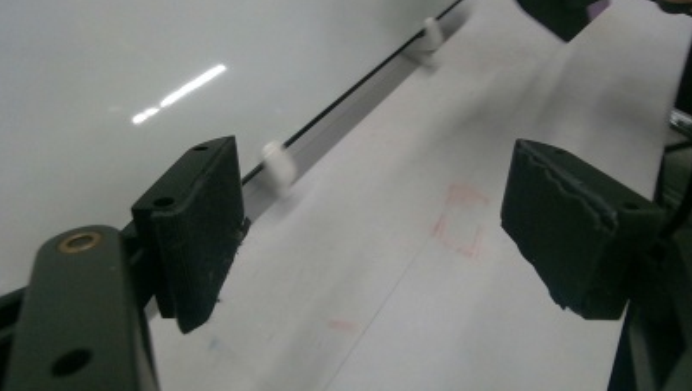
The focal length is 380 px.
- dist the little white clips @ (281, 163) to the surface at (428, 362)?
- 11.8 centimetres
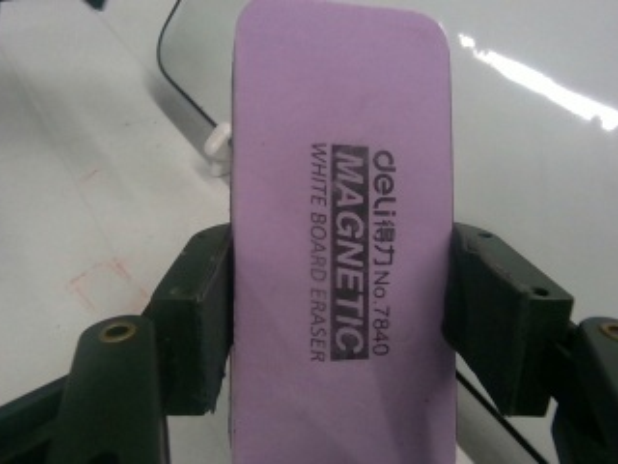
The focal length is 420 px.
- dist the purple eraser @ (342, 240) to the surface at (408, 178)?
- 2.0 centimetres
